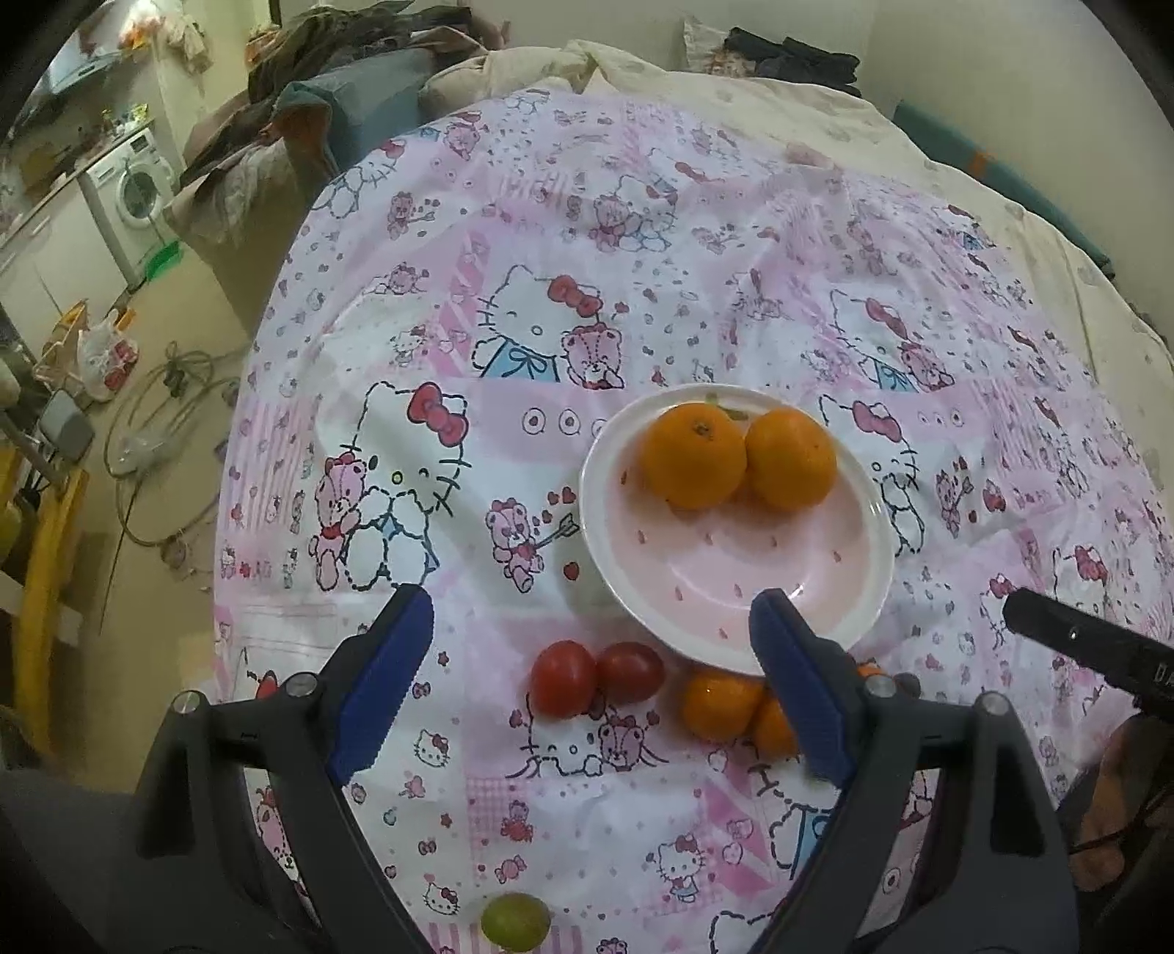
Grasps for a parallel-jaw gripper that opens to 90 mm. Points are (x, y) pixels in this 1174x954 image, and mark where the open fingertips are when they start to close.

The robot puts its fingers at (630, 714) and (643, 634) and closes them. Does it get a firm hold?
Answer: No

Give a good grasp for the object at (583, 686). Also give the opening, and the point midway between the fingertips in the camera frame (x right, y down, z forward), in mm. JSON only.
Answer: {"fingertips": [[575, 611], [597, 743]], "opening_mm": 69, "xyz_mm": [-2, 100, 204]}

